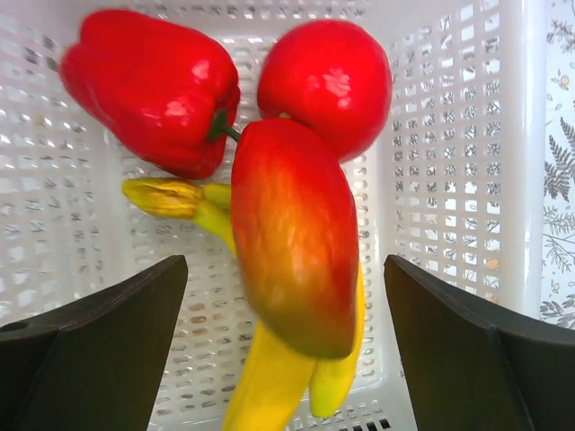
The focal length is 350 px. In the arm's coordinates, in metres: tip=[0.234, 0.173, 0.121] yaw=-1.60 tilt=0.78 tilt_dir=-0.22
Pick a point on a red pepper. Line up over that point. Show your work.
Red pepper: pixel (156, 81)
Where the gripper would land: (284, 264)
Error right in the image ≈ -0.054 m
Error up in the image ≈ 0.081 m
Image right, in the arm's axes = (cos(yaw), sin(yaw)) = (cos(-1.60), sin(-1.60)) = (-0.029, -1.000)
Image up, in the arm's axes = (-sin(yaw), cos(yaw)) = (1.000, -0.029)
Move = error right × image right + error up × image up = -0.054 × (-0.029, -1.000) + 0.081 × (1.000, -0.029) = (0.083, 0.052) m
New position = tip + move = (0.234, 0.173) + (0.083, 0.052) = (0.317, 0.225) m
Distance to move = √(0.083² + 0.052²) = 0.098 m
Lined up already (within 0.02 m)? 0.098 ≥ 0.02, so no
